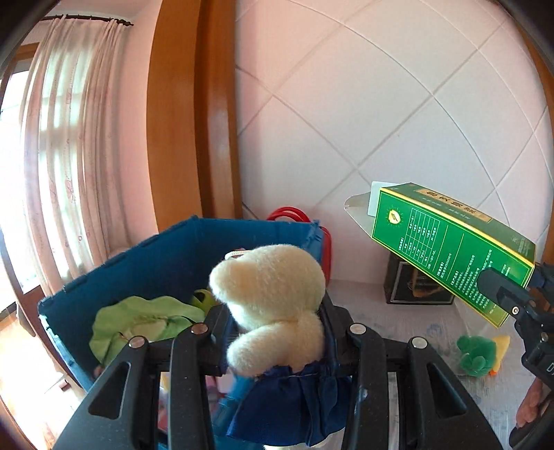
Input: Okay, the point at x=409, y=322 versus the cream teddy bear at x=274, y=305: which one's closer to the camera?
Output: the cream teddy bear
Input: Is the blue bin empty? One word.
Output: No
Input: I'm wondering how far pixel x=107, y=222 is from the blue crate at x=166, y=249. No need to be exact.
Output: 995 mm
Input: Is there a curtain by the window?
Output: Yes, a light-coloured one.
Input: Determine whether the blue crate at x=166, y=249 is positioned at a distance of less than 670 mm from the camera.
Output: yes
Input: how far away is pixel x=249, y=78 from the camera in this shot
No need to be exact.
Output: 654 mm
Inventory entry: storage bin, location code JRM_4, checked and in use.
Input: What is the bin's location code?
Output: JRM_4
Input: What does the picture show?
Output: A gripper holds a cream plush toy with dark blue fabric beside an open blue bin of items, while another gripper at the right holds a green box.
